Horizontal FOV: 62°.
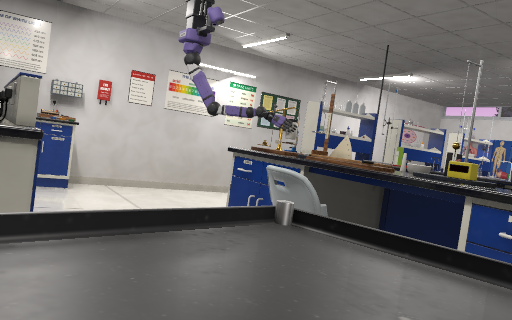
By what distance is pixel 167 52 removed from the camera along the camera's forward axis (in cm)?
677.7

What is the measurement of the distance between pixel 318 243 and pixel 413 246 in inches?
4.05

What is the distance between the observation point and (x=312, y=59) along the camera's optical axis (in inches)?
290.69

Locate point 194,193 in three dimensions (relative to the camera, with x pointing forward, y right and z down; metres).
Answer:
(6.956, -1.003, 0.547)

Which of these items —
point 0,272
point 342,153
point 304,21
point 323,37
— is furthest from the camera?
point 323,37

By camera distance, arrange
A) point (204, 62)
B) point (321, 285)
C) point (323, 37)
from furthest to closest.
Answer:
point (204, 62) > point (323, 37) > point (321, 285)

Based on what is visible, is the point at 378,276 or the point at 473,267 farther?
the point at 473,267

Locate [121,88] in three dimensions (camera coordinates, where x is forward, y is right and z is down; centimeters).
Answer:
(645.5, -203.7, -108.3)

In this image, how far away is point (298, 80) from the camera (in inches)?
323.79

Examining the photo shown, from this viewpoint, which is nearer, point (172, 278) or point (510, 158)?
point (172, 278)

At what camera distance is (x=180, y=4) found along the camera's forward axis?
527.3 centimetres

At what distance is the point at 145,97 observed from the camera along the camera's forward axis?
21.856 feet

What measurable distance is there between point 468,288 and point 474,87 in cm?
851.9

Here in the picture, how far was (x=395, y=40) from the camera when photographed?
552.5cm

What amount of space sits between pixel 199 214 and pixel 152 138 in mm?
6531

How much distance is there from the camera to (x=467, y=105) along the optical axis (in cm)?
1007.2

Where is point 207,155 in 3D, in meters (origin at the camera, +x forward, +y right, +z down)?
(7.352, -0.836, -0.078)

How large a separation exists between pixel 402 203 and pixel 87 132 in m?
4.98

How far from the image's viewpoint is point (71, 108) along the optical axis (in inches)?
240.58

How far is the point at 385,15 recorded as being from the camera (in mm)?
4637

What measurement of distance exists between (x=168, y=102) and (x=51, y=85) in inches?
67.86

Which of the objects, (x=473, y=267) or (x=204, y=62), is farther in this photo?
(x=204, y=62)

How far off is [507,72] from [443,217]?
5.05 metres
